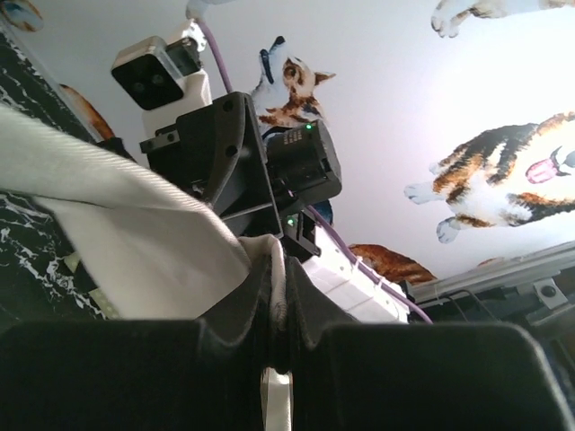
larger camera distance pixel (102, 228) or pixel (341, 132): pixel (341, 132)
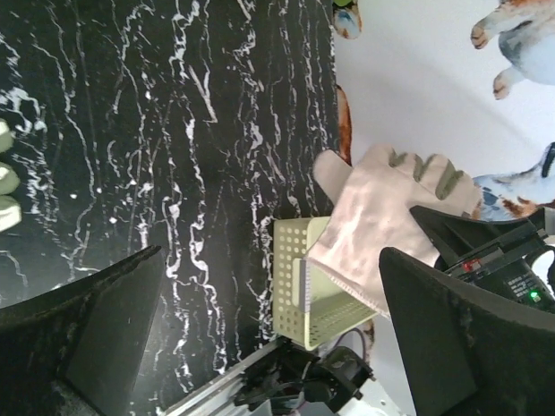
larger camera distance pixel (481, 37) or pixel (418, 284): pixel (481, 37)
